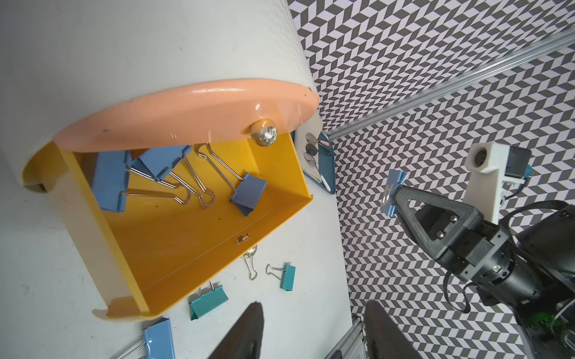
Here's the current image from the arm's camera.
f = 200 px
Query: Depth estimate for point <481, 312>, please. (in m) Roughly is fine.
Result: 0.62m
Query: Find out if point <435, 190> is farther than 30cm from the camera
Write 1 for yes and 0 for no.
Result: 1
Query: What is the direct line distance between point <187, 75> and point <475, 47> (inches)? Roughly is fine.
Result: 31in
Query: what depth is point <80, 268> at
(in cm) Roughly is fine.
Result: 21cm
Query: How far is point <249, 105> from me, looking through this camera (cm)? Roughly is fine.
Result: 13cm
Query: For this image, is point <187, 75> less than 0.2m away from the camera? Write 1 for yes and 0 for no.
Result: 1
